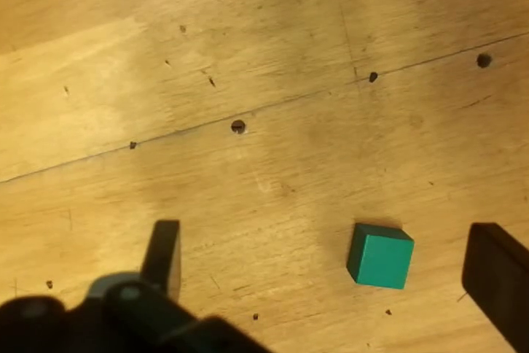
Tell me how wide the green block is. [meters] 0.037
